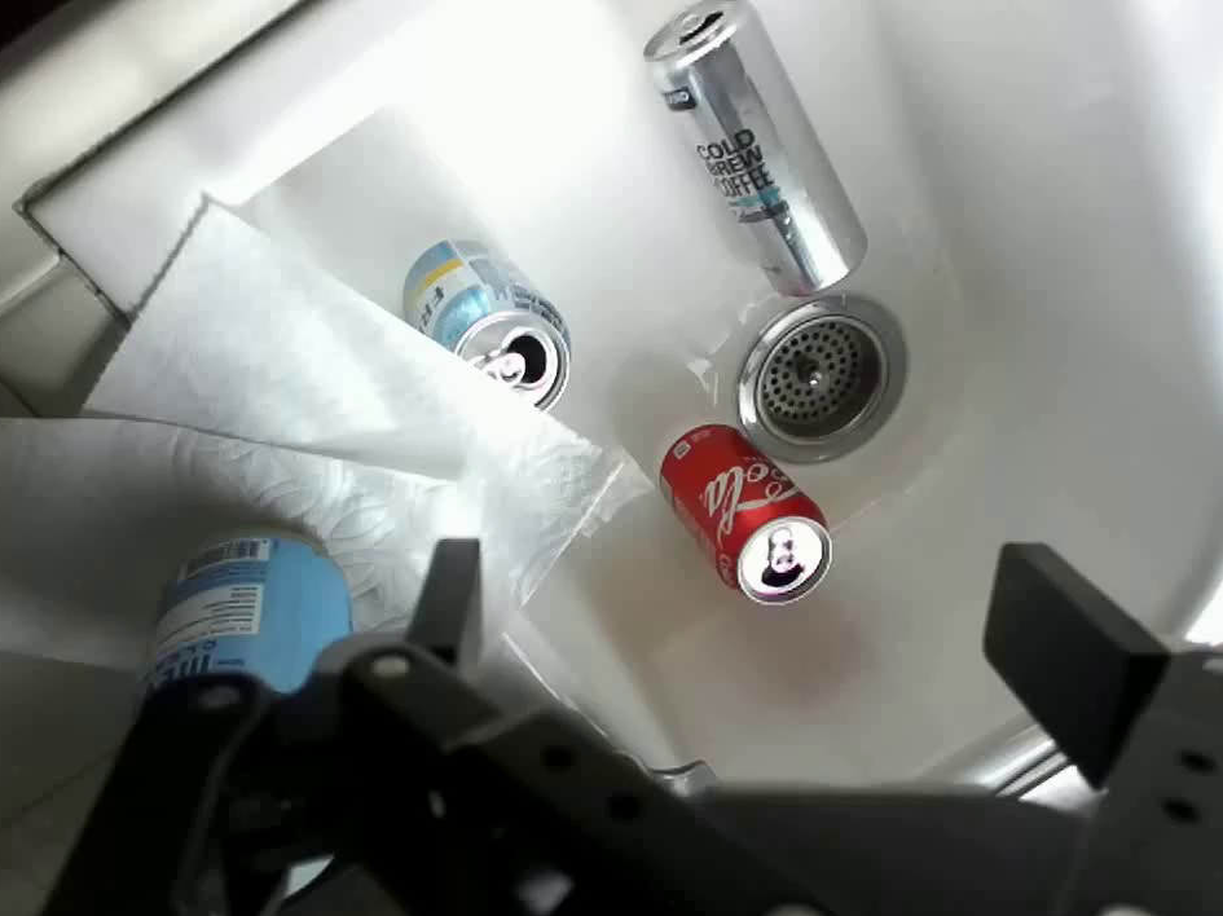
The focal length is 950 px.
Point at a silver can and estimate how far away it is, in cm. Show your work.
Position in the image: (757, 155)
Edge pixels: (706, 174), (808, 123)
Span in the image = √((808 − 706)² + (174 − 123)²) = 114 px
Physical span ≈ 5.8 cm
Distance = focal length × physical span / span in the image = 950 × 5.8 / 114 = 48.3 cm
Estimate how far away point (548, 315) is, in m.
0.442
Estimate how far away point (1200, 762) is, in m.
0.091
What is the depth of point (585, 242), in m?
0.533
